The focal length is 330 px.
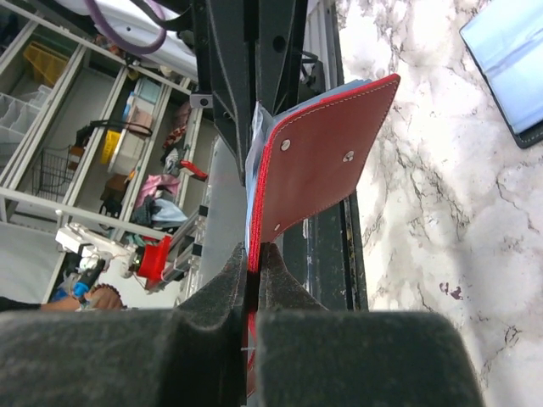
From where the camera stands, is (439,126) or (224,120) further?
(439,126)

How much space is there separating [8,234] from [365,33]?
2626 mm

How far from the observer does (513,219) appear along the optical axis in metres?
0.24

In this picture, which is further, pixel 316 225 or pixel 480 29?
pixel 316 225

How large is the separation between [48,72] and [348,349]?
2833mm

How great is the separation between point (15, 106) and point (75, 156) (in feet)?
1.44

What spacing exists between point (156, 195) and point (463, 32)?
2.08 metres

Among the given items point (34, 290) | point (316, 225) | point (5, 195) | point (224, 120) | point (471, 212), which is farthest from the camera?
point (34, 290)

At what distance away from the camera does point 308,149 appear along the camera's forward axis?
0.520 feet

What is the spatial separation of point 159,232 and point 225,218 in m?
1.43

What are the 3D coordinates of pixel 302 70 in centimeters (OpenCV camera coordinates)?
(5.1, -24.7, 60.5)

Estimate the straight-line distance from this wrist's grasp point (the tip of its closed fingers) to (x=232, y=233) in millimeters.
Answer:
574

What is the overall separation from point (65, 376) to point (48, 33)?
300.6 cm

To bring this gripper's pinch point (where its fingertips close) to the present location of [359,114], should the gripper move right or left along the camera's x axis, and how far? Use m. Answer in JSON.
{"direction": "right", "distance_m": 0.047}

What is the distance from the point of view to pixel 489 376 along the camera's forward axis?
0.727 feet

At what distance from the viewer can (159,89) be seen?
2.68 metres

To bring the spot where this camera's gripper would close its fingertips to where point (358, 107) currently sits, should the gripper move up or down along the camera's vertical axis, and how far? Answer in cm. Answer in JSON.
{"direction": "up", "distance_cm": 6.6}

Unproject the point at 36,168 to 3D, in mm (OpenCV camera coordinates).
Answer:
(-1469, -233, 2034)

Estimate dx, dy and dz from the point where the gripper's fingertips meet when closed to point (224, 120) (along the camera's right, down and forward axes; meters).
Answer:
(-0.029, -0.079, 0.084)

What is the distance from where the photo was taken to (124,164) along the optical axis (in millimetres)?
2254

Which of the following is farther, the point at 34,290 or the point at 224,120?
the point at 34,290

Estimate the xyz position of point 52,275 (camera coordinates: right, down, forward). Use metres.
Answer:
(-1.525, 0.481, 2.258)

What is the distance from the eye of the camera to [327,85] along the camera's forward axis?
548 millimetres

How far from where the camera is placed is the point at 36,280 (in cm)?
221.5

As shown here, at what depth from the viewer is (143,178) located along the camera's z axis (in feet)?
7.52

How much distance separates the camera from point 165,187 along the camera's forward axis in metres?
2.27

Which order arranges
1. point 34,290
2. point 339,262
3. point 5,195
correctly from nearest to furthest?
point 339,262
point 5,195
point 34,290
